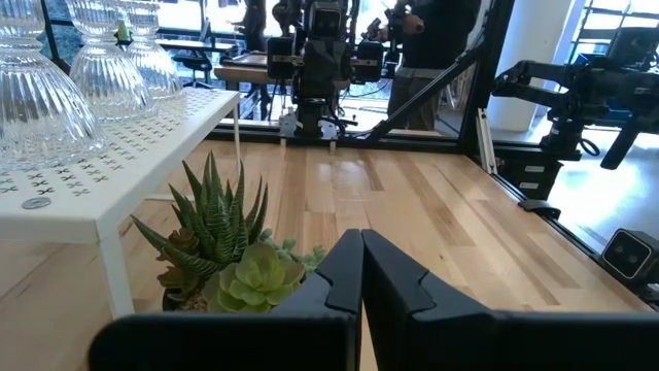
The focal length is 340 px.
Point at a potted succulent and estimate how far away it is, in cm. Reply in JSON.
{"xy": [220, 246], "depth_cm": 24.1}
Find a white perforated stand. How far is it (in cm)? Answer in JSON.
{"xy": [67, 204], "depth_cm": 16.0}
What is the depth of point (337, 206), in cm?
52.6
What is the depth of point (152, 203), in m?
0.496
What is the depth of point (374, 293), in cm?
8.2
